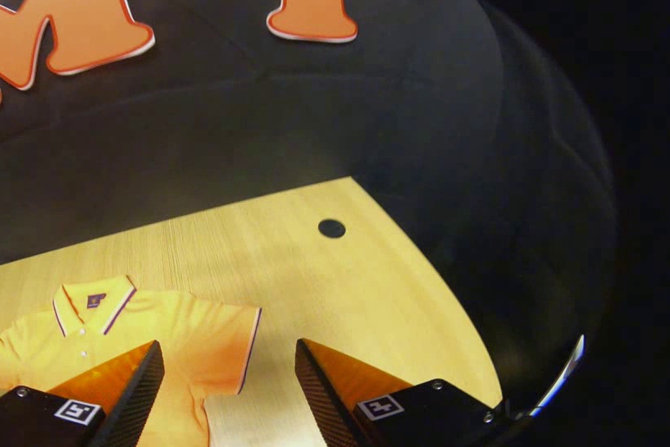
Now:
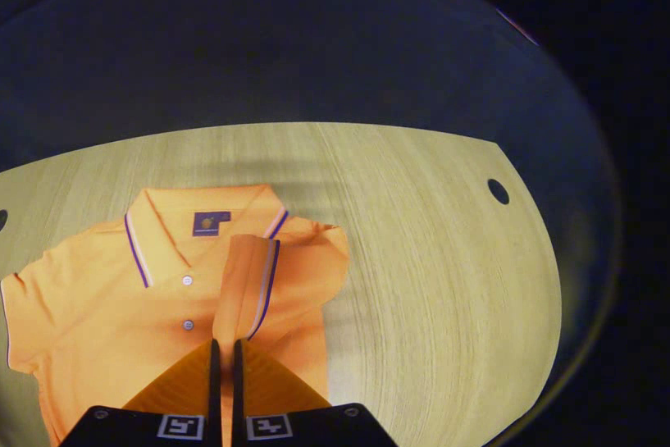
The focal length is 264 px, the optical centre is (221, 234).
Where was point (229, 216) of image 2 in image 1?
[105, 296]
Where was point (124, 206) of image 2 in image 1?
[53, 294]
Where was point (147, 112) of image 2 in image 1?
[60, 232]
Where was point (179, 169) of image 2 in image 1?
[81, 268]
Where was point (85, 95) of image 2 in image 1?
[22, 224]
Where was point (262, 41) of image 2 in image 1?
[103, 181]
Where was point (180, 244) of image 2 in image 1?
[80, 313]
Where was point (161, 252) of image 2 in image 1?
[70, 317]
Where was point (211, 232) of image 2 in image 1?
[96, 305]
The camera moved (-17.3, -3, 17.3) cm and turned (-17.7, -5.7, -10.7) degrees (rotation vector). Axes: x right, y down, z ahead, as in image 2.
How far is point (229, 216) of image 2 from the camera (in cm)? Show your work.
Match in image 1: (105, 296)
Lens distortion: too large to triangulate
Depth by eye ≈ 26.3 cm
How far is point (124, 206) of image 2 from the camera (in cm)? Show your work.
Match in image 1: (53, 294)
Lens distortion: too large to triangulate
Depth by eye ≈ 29.4 cm
